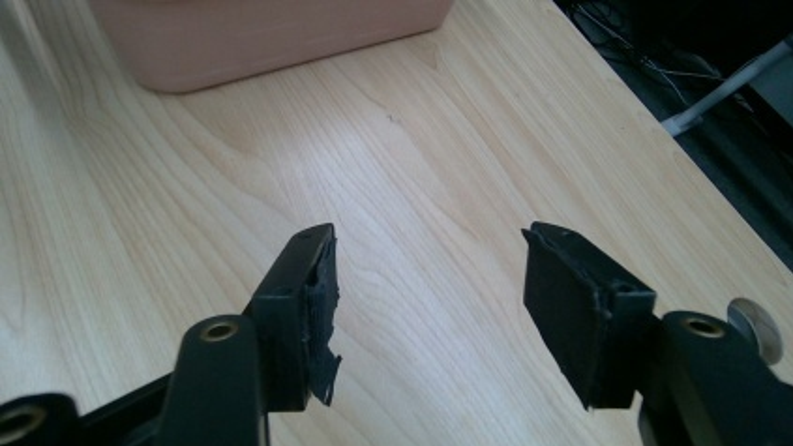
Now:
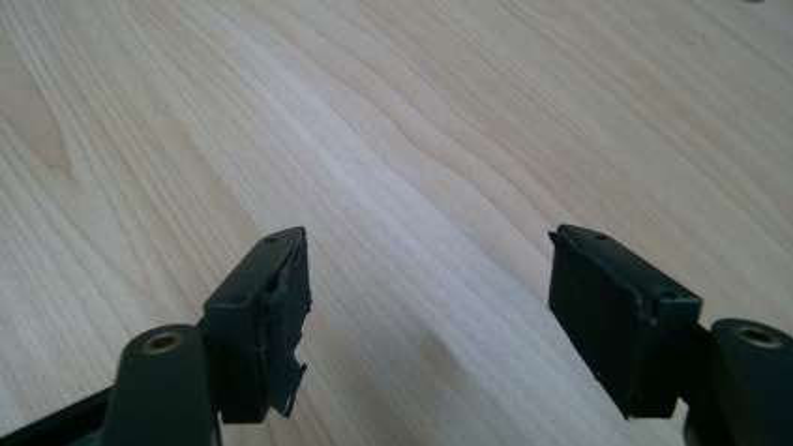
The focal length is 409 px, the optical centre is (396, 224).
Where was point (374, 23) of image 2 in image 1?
[425, 432]
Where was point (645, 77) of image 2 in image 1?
out of view
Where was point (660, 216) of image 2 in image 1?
out of view
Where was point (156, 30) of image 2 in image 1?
out of view
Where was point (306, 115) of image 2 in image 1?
out of view
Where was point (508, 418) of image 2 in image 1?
out of view
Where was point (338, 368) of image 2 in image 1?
out of view
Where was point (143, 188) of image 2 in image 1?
out of view
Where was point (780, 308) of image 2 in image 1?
out of view
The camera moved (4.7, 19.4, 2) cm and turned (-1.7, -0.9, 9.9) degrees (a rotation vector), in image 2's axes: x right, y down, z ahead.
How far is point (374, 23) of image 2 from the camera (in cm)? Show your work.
Match in image 1: (425, 432)
Lens distortion: small
Without the rotation = (425, 432) rotated by (1.7, 0.9, -9.9) degrees = (465, 409)
Shift in y = 409 - 23 = 386 px
Pixels from centre = 409 - 224 = 185 px
Depth = (focal length · move down - pixels from centre · move ahead) / shift = (409 · 19.4 - 185 · 2) / 386 = (7934.6 - 370) / 386 = 7564.6 / 386 = 19.6 cm
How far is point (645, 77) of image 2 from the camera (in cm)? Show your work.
Match in image 1: out of view, so can't triangulate
Depth ≈ 21.5 cm
